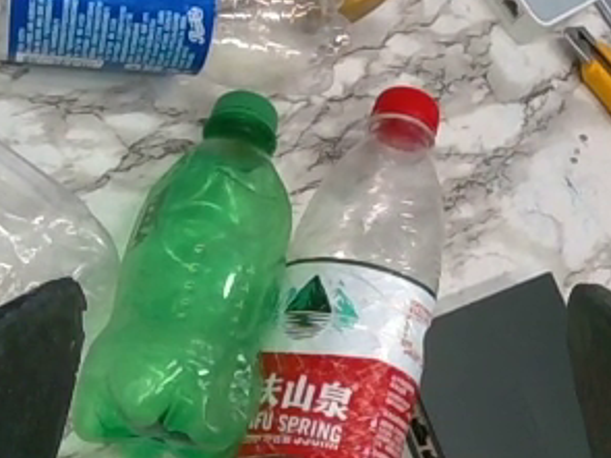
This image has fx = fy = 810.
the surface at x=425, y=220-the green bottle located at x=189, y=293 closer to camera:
The green bottle located at x=189, y=293.
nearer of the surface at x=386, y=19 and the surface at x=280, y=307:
The surface at x=280, y=307.
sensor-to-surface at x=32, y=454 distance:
131 millimetres.
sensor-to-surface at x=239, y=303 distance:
289 millimetres.
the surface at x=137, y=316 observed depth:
277 millimetres.
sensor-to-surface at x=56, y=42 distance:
317 millimetres.
